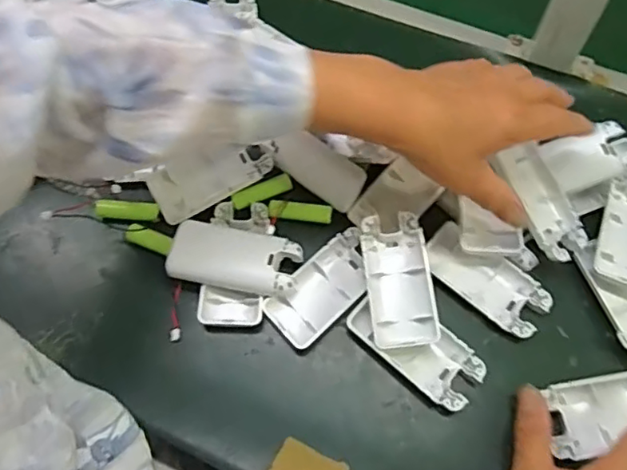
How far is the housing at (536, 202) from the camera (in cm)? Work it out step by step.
Edges: (507, 148), (570, 260)
Real size ~ 9.8 cm
Size in pixels = sqrt((570 - 507)**2 + (260 - 148)**2) = 129 px
Focal length ~ 570 px
Depth = focal length * real size / size in pixels = 570 * 9.8 / 129 = 43.3 cm
